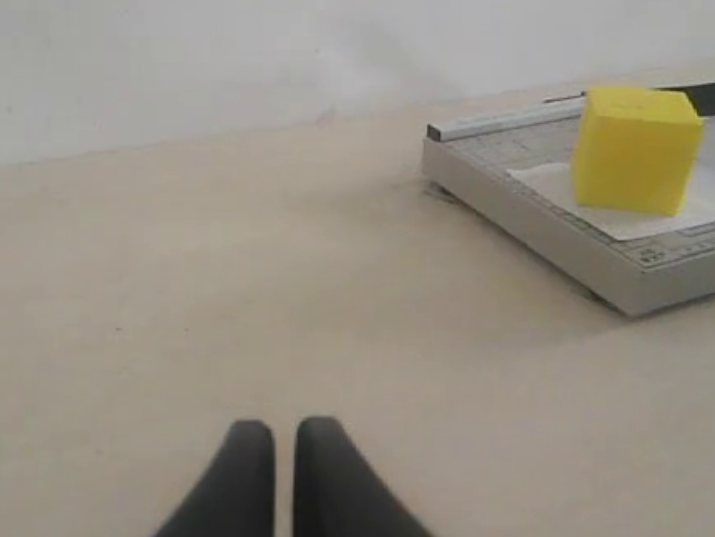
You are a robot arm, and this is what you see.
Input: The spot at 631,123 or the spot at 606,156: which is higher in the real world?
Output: The spot at 631,123.
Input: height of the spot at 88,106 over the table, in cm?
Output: Approximately 3.6cm.
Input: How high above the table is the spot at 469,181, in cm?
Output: Approximately 2.5cm.
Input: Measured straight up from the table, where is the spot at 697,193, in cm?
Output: Approximately 3.8cm.
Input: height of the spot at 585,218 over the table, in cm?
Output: Approximately 3.8cm.
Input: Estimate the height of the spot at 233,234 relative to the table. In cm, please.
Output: Approximately 0.0cm.
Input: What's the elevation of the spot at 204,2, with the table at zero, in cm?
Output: Approximately 11.0cm.
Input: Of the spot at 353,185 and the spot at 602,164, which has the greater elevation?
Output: The spot at 602,164.
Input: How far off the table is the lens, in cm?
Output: Approximately 27.0cm.
